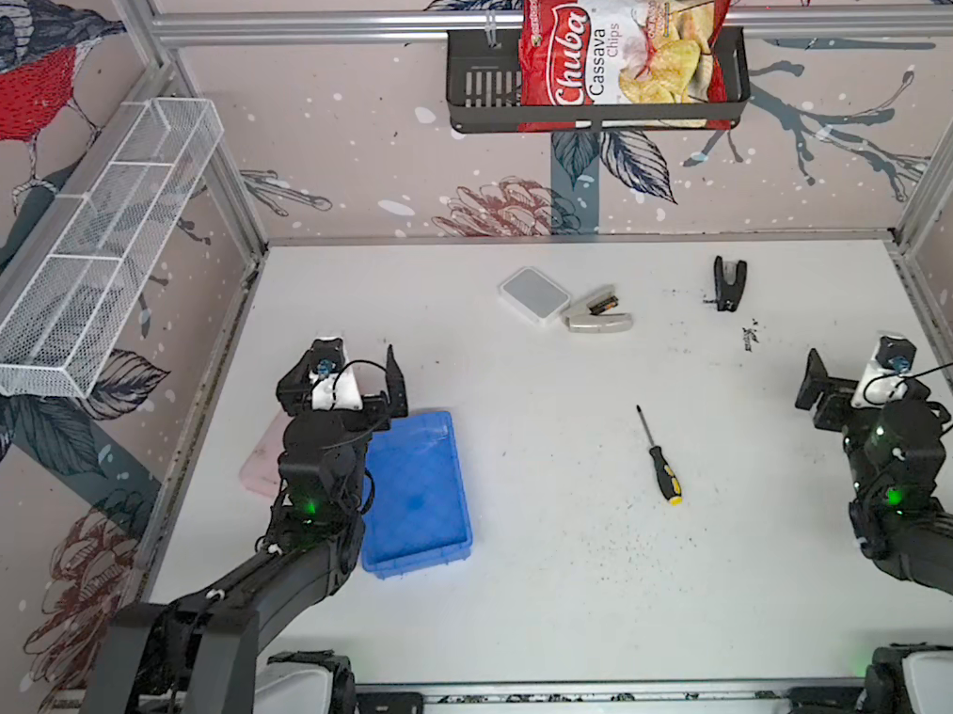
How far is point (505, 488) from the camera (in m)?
0.926
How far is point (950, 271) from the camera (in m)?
1.154
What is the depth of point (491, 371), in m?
1.058
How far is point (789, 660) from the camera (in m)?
0.824
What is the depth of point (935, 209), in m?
1.193
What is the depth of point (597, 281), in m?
1.165
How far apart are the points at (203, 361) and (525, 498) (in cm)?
60.3
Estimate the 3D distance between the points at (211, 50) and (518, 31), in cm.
45.7
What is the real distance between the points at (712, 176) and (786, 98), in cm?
17.7
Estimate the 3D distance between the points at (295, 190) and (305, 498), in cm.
68.4
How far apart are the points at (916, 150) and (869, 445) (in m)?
0.646
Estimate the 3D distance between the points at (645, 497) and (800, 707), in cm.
28.9
